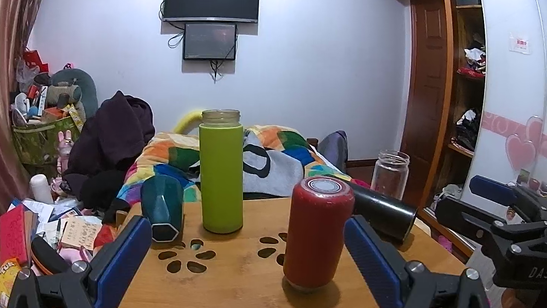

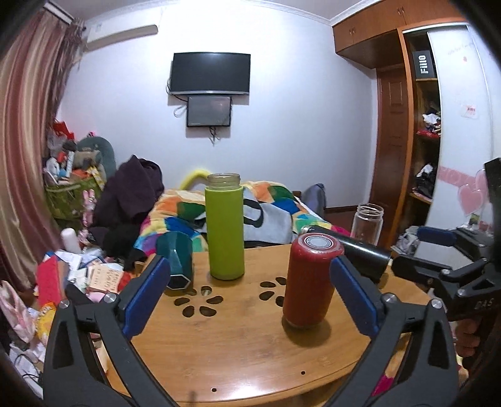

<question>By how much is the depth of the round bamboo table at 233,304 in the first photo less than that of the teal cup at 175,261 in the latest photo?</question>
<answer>74 millimetres</answer>
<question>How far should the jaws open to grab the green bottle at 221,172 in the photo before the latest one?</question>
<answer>Approx. 61 millimetres</answer>
